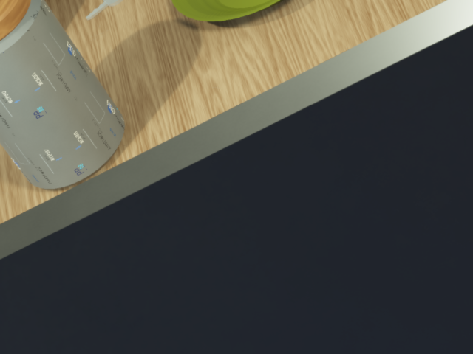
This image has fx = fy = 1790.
What's the distance to the surface at (171,220) from the camera position? Answer: 0.67 meters
In this picture, how far from the camera is the surface at (123,351)? Answer: 0.70 meters
What's the distance to the surface at (131,7) from the camera position? Answer: 1.43 meters
Estimate the real-world distance between the surface at (88,1) and the surface at (171,220). Answer: 0.82 meters
The surface at (88,1) — depth? Answer: 1.47 meters
